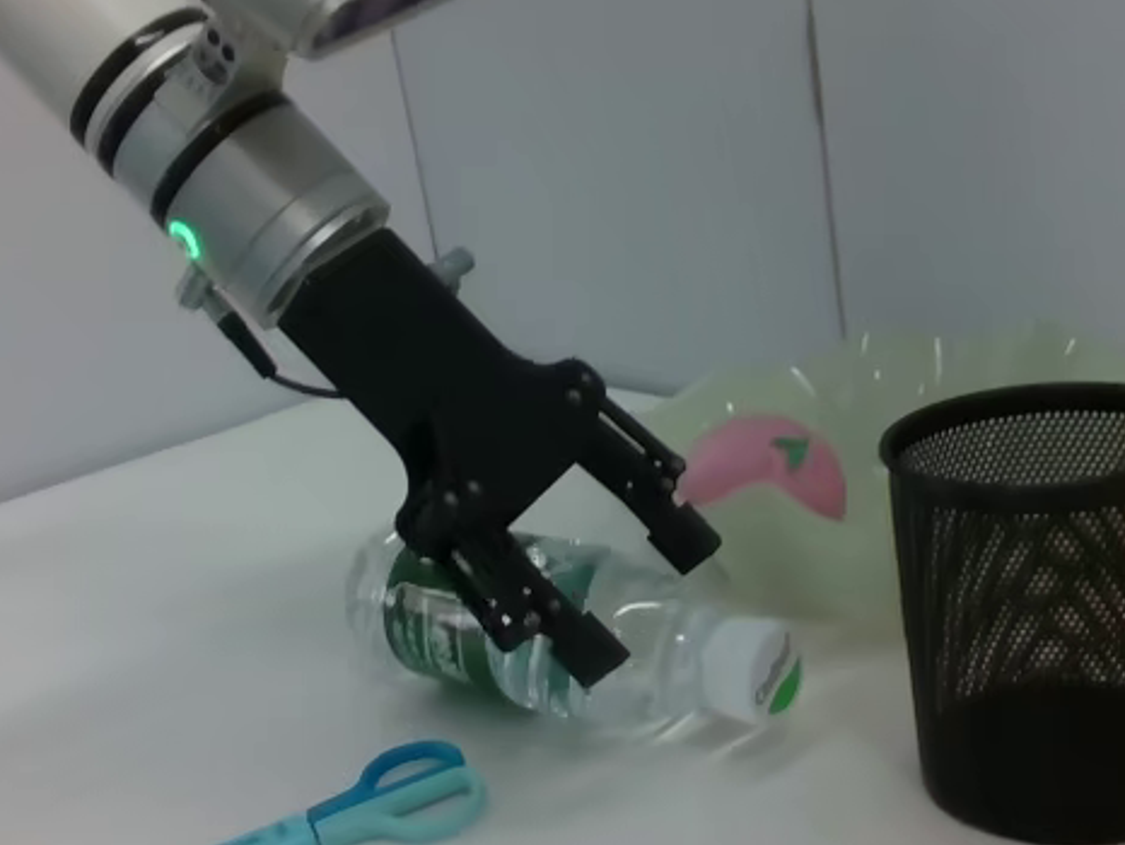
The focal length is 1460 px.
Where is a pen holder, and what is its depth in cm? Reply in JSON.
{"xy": [1051, 505], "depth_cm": 35.8}
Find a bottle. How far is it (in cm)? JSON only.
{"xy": [701, 657], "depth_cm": 45.2}
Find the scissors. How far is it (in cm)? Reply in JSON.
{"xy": [380, 807], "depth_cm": 46.0}
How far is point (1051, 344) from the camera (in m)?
0.625
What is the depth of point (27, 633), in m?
0.689
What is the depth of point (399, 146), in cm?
101.3
